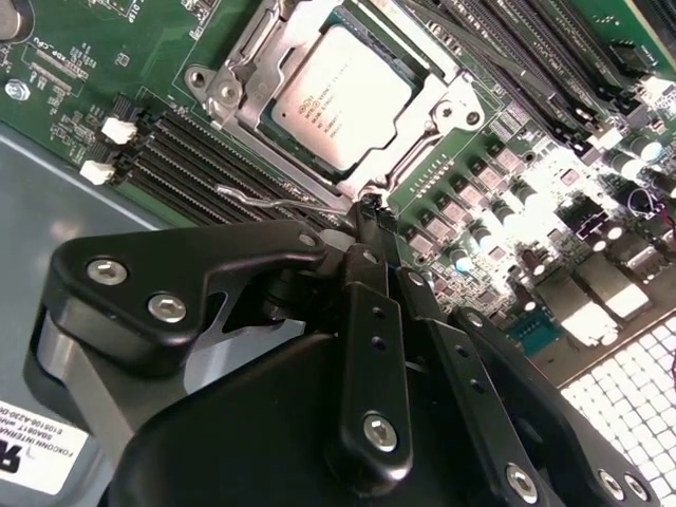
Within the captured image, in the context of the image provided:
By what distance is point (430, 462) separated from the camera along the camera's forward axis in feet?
0.230

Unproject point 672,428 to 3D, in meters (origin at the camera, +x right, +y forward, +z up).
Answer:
(0.128, 0.157, -0.067)

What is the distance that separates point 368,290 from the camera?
100 mm

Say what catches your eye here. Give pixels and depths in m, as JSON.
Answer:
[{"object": "cover", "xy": [449, 111], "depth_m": 0.161}, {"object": "cpu", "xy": [343, 95], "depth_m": 0.156}, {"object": "thin lever", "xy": [249, 200], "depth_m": 0.183}]

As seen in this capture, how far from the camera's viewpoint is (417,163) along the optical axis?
0.173 meters

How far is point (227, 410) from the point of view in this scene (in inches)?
2.51

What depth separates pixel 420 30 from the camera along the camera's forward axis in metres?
0.151

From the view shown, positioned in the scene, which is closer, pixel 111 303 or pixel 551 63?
pixel 111 303

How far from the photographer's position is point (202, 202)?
18.3cm

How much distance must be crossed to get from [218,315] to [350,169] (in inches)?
3.86

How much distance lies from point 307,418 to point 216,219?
0.136 m

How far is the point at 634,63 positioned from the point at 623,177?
0.056 m

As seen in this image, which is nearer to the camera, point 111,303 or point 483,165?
point 111,303

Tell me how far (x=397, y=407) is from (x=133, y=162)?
0.149 m

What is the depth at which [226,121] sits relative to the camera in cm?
16.5

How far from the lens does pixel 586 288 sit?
19.6 centimetres

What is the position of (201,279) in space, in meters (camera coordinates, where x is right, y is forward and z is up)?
(-0.026, 0.082, -0.005)

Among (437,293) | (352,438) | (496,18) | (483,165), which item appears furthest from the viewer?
(437,293)
